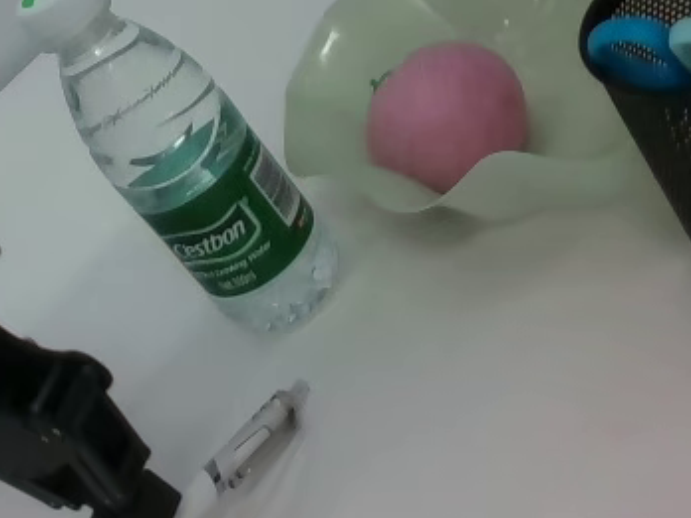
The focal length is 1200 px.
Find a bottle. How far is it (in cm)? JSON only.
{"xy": [191, 163], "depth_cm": 47.0}
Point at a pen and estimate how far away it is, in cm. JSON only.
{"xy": [259, 437], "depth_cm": 45.9}
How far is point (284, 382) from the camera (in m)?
0.490
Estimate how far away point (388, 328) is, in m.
0.478
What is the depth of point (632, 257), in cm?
42.9
